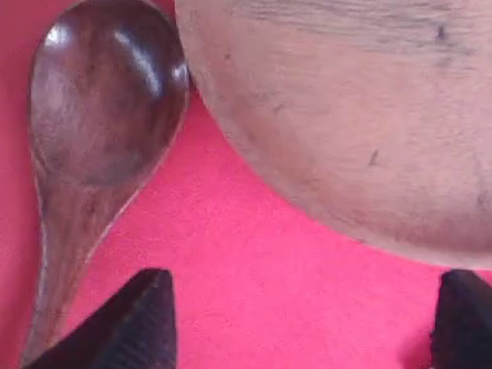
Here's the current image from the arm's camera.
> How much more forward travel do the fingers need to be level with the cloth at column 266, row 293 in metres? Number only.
0.040
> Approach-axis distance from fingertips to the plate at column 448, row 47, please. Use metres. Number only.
0.064
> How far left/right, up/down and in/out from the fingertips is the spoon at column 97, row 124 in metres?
0.054 left / 0.019 up / 0.056 forward
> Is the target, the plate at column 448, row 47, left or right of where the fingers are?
right
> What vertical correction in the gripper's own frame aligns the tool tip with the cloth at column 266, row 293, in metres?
0.022 down
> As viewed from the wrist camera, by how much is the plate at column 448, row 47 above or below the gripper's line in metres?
0.037 up
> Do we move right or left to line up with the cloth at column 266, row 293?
left
